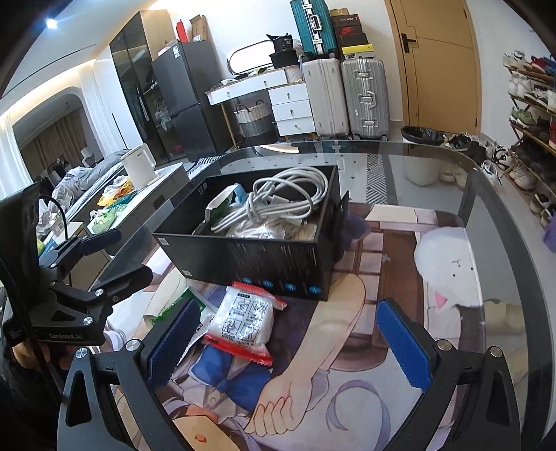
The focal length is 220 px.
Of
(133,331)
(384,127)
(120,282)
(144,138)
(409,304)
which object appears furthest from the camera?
(144,138)

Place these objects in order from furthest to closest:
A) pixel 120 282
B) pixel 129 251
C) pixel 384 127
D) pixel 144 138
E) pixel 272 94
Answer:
pixel 144 138
pixel 272 94
pixel 384 127
pixel 129 251
pixel 120 282

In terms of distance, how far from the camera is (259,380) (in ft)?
0.456

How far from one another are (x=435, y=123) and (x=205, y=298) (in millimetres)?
2535

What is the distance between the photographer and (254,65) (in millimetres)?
1784

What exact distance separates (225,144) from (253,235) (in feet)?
7.678

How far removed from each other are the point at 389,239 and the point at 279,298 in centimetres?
13.8

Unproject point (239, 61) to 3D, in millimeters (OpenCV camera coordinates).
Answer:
(-435, -1778, 1789)

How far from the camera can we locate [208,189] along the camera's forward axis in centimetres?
29.5

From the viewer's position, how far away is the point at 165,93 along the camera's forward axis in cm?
186.0

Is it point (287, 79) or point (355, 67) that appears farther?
point (287, 79)

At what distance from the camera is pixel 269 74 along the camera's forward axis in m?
1.527

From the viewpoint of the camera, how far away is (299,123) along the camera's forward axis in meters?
1.789

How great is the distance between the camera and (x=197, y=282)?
0.786ft

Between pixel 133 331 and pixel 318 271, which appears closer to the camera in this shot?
pixel 318 271

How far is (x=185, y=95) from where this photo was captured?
182.1 cm

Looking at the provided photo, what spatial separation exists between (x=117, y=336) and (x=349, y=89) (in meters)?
1.912

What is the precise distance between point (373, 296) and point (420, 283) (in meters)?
0.050

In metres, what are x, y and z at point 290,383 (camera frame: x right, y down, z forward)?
(0.008, 0.121, 0.132)

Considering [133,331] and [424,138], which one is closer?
[133,331]

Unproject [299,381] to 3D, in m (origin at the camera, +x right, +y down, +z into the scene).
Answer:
(0.015, 0.119, 0.132)

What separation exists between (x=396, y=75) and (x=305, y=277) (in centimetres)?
232.6

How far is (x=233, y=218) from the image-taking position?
212 mm
